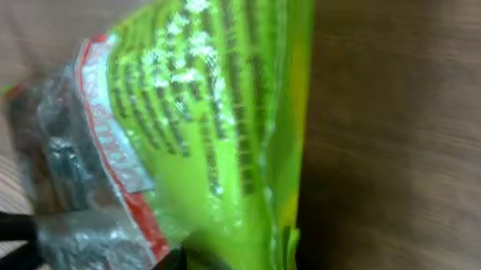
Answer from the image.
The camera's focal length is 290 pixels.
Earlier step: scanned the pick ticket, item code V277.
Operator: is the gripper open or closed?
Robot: Can't tell from this frame, since only dark bits that may be the gripper show at the lower left and bottom edge.
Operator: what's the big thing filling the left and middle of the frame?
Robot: It's a shiny plastic package, mostly lime green with lines of dark print.
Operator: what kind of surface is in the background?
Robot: It's a brown surface that looks like wood.
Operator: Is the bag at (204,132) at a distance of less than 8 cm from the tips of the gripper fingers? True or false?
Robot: True.
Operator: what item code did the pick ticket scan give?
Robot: The pick ticket gave item code V277.
